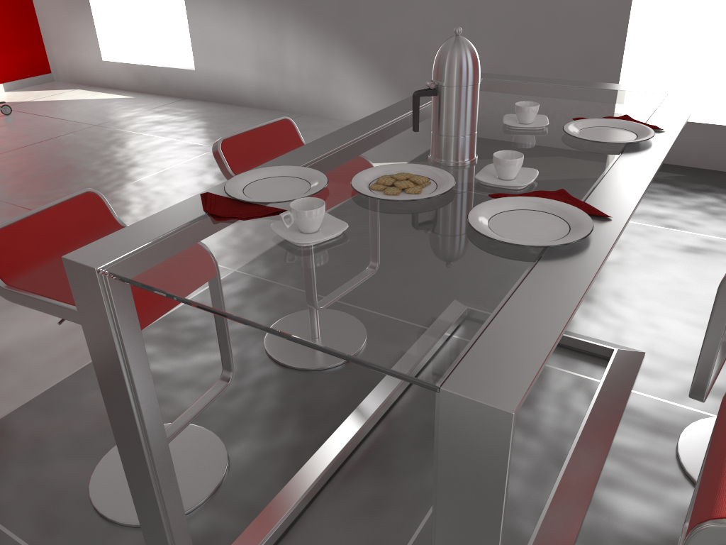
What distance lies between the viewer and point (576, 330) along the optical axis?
2.58 m

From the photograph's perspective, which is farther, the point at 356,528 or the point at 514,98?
the point at 514,98

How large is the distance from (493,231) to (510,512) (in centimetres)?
105

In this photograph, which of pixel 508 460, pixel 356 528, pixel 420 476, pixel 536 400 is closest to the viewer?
pixel 508 460

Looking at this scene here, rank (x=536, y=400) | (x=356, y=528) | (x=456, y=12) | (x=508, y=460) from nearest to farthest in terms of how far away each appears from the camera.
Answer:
(x=508, y=460), (x=356, y=528), (x=536, y=400), (x=456, y=12)

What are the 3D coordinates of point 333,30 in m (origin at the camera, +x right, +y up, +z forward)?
(-0.24, 2.01, 5.23)

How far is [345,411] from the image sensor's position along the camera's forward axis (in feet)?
7.20

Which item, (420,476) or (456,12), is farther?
(456,12)

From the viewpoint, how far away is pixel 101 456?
204 cm

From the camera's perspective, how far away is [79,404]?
2.27 meters

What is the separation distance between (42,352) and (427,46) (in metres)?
3.58

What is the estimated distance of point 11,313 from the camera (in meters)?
2.84

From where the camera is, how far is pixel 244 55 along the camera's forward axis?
5.84m

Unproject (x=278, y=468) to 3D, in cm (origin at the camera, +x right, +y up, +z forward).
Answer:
(-27, -61, 197)

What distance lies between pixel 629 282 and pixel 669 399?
838 mm

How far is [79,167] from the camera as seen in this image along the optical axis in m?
4.64

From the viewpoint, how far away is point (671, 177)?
4.07 meters

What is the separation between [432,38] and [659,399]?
11.4 ft

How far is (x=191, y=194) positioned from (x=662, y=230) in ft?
9.28

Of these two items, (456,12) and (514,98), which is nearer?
(514,98)

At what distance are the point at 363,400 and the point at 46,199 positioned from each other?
2929 mm

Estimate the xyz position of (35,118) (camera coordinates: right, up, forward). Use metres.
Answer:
(-3.11, 1.46, 5.96)

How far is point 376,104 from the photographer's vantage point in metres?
5.31
